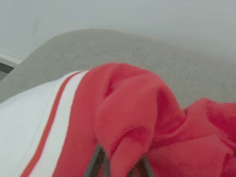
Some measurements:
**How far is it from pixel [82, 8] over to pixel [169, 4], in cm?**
14.5 cm.

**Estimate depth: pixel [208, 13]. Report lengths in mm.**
389 mm.

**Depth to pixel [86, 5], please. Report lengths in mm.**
454 mm.

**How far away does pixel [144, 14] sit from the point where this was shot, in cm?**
42.5 cm.

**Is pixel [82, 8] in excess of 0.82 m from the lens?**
Nope.

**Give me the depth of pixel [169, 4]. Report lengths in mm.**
402 mm.

